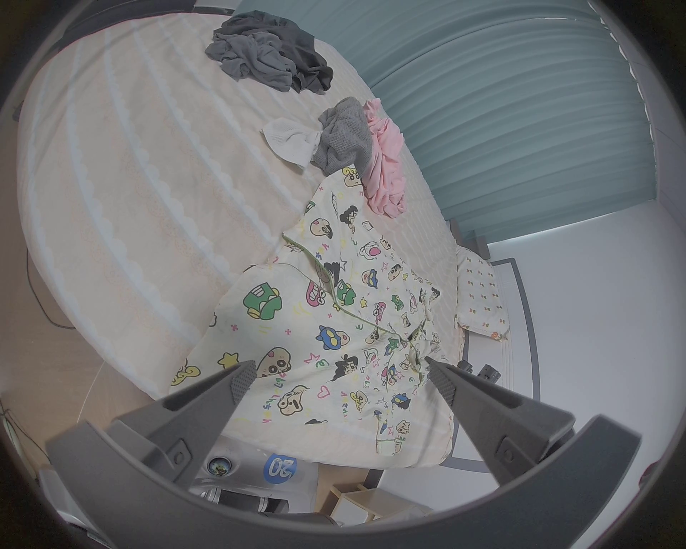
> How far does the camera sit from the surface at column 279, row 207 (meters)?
It's roughly 0.27 m from the lens.
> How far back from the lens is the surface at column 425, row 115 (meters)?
Around 1.01 m.
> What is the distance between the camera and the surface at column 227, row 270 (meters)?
About 0.20 m.
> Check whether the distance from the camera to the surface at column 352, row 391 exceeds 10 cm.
yep
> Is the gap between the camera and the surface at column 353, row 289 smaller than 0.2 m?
nope
